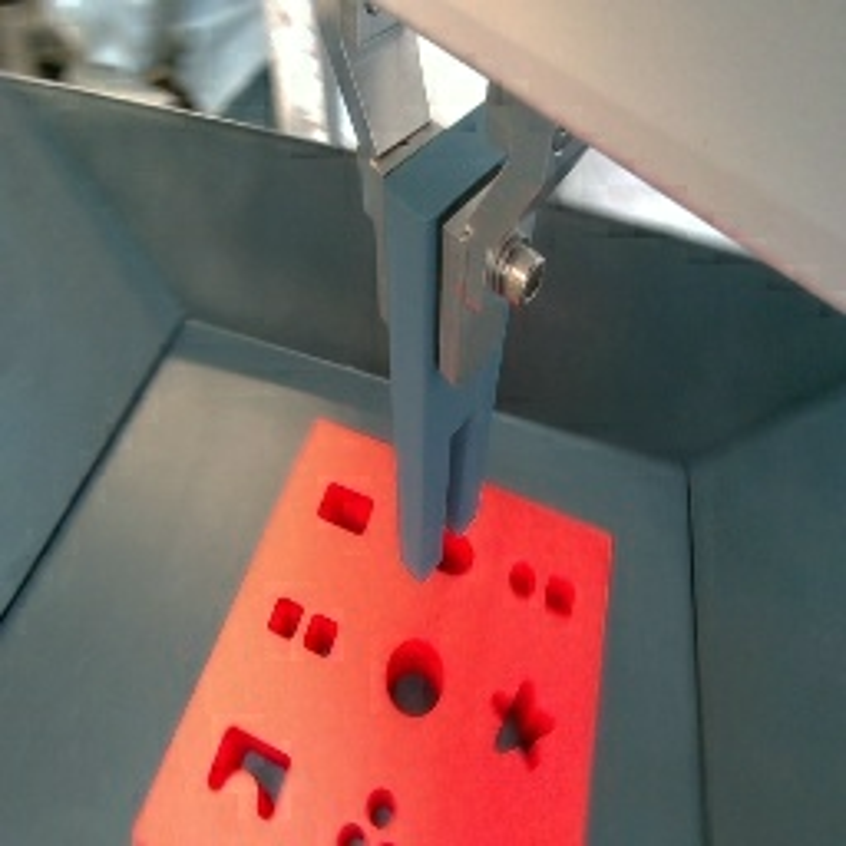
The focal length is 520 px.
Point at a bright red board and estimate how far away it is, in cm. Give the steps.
Location: (325, 619)
Edge pixels: (222, 629), (589, 771)
Apparent size = √((589 - 222)² + (771 - 629)²) = 394 px
Actual size ≈ 23.0 cm
Distance = focal length × actual size / apparent size = 520 × 23.0 / 394 = 30.4 cm
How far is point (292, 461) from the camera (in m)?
0.442
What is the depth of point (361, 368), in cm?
48.8
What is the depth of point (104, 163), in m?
0.453
